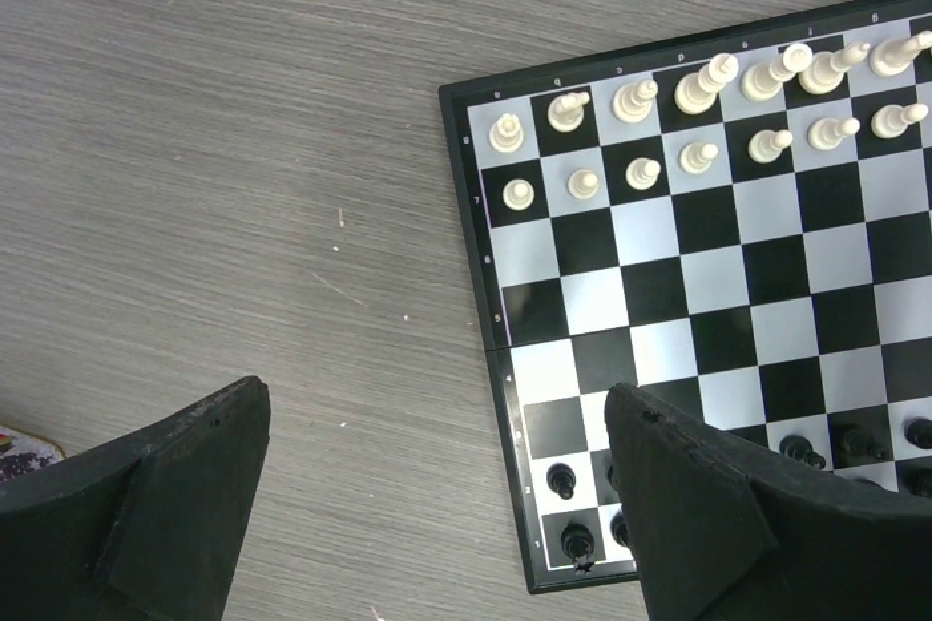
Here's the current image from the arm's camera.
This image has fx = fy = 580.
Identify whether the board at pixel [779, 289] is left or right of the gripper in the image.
Right.
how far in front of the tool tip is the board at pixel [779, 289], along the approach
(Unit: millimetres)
122 millimeters.
